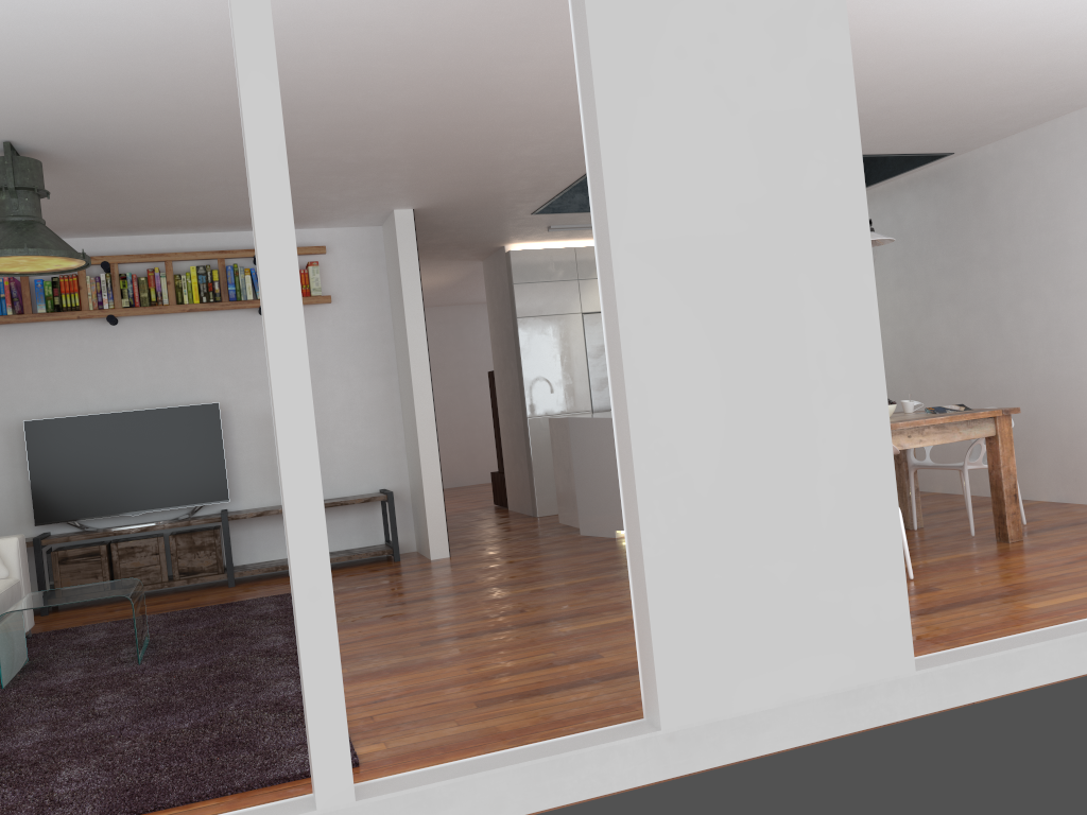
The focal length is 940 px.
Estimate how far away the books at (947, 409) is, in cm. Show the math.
Edge pixels: (924, 411), (970, 408)
Physical span ≈ 27.0 cm
Apparent span = √((970 − 924)² + (411 − 408)²) = 46 px
Distance from the camera = focal length × physical span / apparent span = 940 × 27.0 / 46 = 551.7 cm
